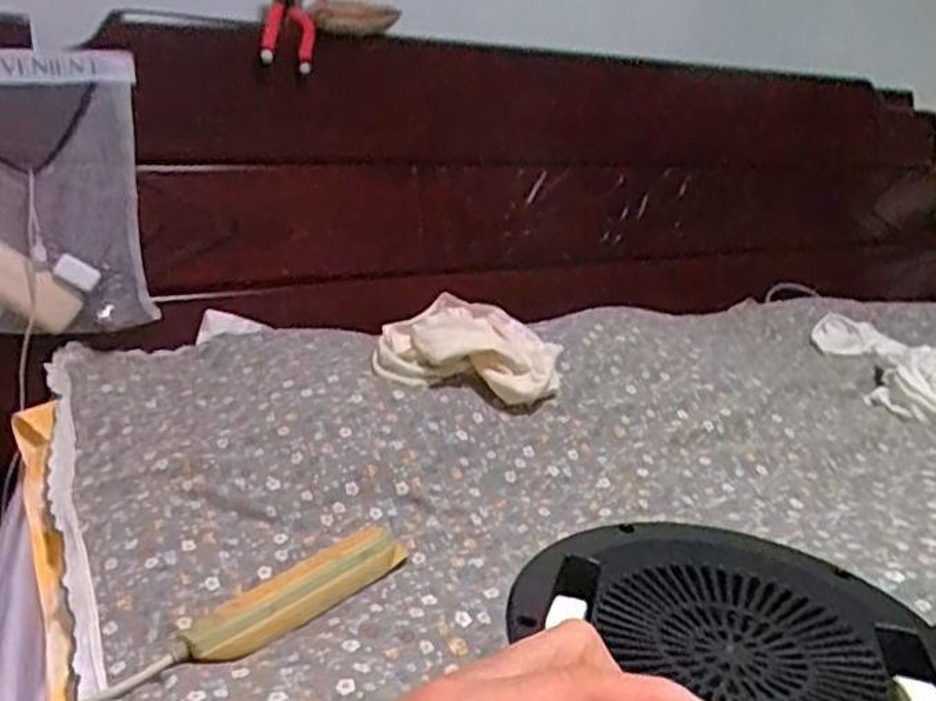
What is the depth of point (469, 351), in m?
0.830
